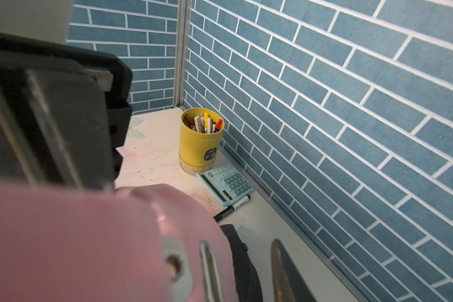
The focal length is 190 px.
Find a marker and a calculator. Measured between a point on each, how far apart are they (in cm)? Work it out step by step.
Marker: at (235, 206), depth ≈ 50.9 cm
Calculator: at (226, 183), depth ≈ 54.8 cm
Offset in the image plane ≈ 5.7 cm
Depth offset = 54.8 - 50.9 = 3.9 cm
Distance = √(offset in the image plane² + depth offset²) = √(5.7² + 3.9²) = 6.9 cm
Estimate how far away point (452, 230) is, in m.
0.316
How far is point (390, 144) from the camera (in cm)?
34.8
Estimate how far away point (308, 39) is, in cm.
40.3
